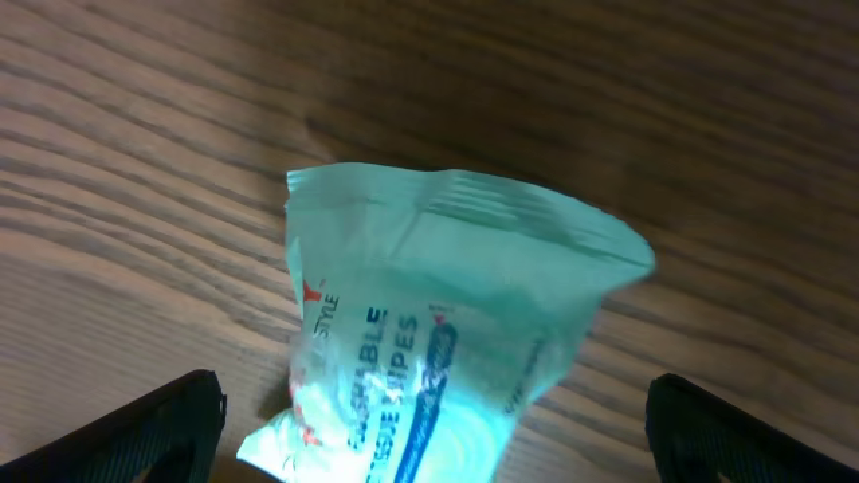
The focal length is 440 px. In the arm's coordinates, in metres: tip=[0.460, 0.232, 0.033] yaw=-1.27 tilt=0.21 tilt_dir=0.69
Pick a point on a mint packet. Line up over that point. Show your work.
Mint packet: at (458, 266)
Spot straight below the gripper: (428, 396)
Gap right in the image ≈ 0.006 m
Gap up in the image ≈ 0.030 m
Image right, in the arm's axes = (cos(yaw), sin(yaw)) = (cos(-1.27), sin(-1.27)) = (0.296, -0.955)
Image up, in the arm's axes = (-sin(yaw), cos(yaw)) = (0.955, 0.296)
Move = gap right × image right + gap up × image up = 0.006 × (0.296, -0.955) + 0.030 × (0.955, 0.296) = (0.030, 0.003) m
Goal = tip + move = (0.460, 0.232) + (0.030, 0.003) = (0.490, 0.235) m
Distance to move = √(0.030² + 0.003²) = 0.030 m
Already lined up (within 0.02 m)? 0.030 ≥ 0.02, so no
